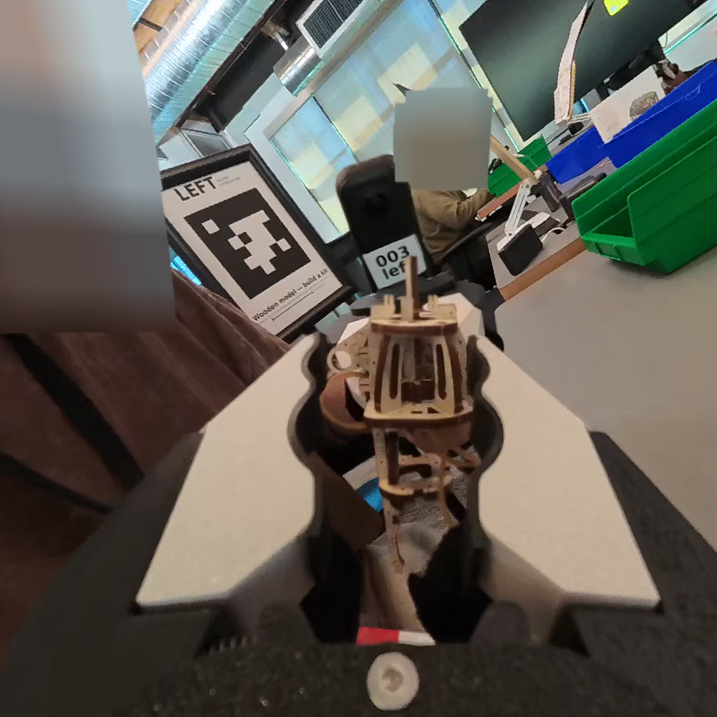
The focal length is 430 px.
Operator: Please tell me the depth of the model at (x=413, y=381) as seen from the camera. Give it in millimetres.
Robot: 154 millimetres
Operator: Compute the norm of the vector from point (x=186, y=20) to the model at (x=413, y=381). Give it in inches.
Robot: 155.5 inches
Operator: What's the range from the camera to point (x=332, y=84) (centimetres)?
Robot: 509.9 centimetres
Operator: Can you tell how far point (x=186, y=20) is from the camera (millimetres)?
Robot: 3189 millimetres
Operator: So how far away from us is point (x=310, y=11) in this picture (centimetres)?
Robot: 410.2 centimetres
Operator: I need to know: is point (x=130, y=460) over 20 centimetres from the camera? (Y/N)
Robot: Y
